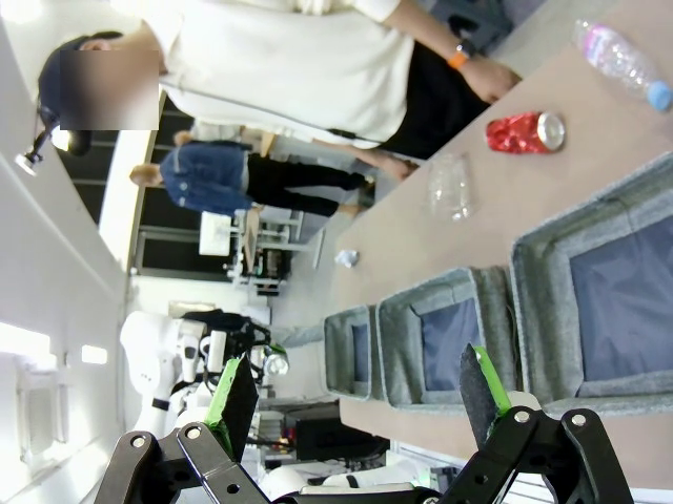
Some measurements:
Does the surface at (511, 103) lie beyond 0.2 metres of the camera? (Y/N)
Y.
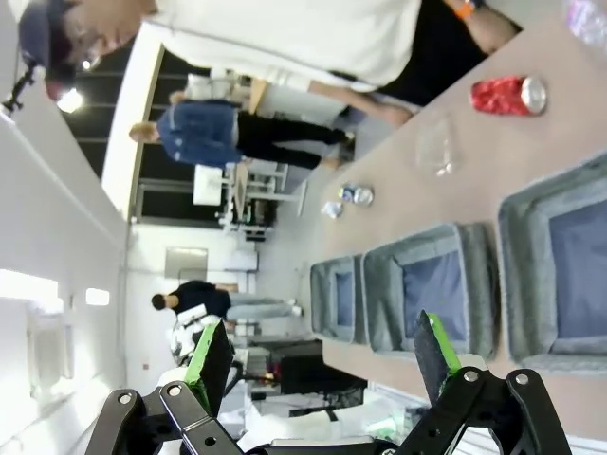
Does the surface at (50, 142) lie beyond 4.6 metres of the camera? (Y/N)
N.
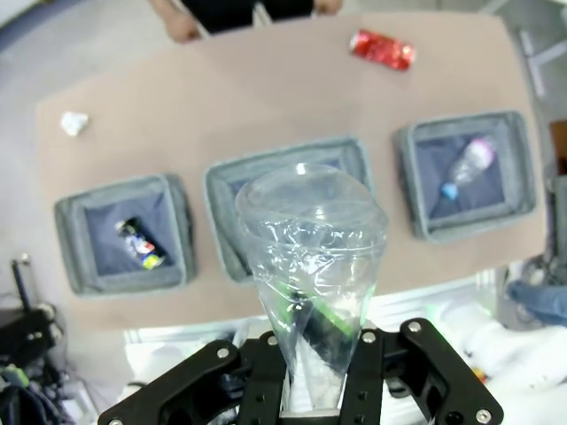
Does the surface at (136, 384) lie beyond 1.3 metres of the camera? (Y/N)
N.
